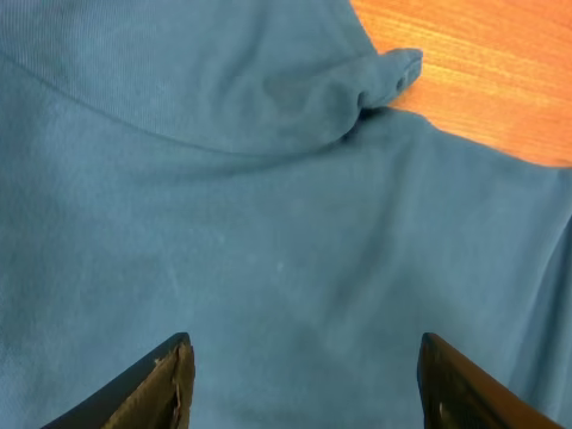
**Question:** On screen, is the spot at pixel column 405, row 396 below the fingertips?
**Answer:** Yes.

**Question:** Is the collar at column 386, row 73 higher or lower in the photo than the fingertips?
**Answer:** Higher.

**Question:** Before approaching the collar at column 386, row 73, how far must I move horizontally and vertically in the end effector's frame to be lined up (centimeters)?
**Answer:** 5.2 centimeters to the right / 4.4 centimeters up.

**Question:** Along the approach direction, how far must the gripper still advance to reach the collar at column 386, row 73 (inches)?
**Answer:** Roughly 8.1 inches.

